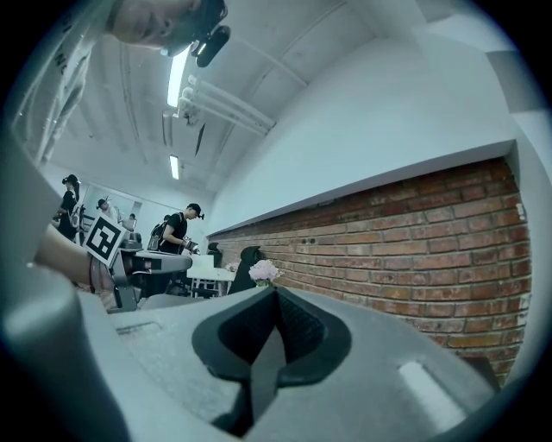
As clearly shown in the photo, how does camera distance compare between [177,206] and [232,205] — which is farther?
[177,206]

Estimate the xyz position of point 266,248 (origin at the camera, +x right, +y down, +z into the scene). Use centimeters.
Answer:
(-10.7, 26.2, 122.0)

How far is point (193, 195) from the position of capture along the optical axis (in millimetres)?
4060

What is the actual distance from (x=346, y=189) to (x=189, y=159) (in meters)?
3.804

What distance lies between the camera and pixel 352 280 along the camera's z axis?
54.1 cm

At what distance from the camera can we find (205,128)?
2058mm

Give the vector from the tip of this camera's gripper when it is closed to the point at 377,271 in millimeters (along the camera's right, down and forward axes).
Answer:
(442, 168, 358)

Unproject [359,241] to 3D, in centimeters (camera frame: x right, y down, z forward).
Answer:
(40.0, 10.1, 57.4)

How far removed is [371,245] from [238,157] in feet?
10.020

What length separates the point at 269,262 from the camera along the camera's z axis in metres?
0.541

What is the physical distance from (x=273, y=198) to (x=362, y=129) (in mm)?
779

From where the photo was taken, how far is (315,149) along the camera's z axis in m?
0.803

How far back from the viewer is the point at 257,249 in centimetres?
115.4

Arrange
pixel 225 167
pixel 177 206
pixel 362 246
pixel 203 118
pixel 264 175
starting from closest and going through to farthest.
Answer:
1. pixel 362 246
2. pixel 264 175
3. pixel 203 118
4. pixel 225 167
5. pixel 177 206

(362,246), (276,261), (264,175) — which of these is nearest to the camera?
(362,246)

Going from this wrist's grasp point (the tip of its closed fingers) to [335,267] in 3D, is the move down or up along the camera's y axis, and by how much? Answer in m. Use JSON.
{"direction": "down", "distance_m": 0.192}

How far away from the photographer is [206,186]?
4.184 meters

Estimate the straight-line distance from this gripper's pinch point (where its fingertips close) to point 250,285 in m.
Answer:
0.998

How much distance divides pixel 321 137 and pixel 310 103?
638mm

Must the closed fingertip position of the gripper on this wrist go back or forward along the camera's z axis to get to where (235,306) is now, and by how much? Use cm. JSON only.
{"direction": "back", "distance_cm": 3.6}

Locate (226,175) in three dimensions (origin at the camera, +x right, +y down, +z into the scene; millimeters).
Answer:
(-1475, -1303, 3532)

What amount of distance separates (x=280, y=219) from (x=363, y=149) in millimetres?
812

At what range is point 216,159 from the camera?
2867 mm

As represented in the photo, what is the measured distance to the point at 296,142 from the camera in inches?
40.67

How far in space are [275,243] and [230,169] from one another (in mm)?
2907

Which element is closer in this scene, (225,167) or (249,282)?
(249,282)

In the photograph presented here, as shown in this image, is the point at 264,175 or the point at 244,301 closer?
the point at 244,301
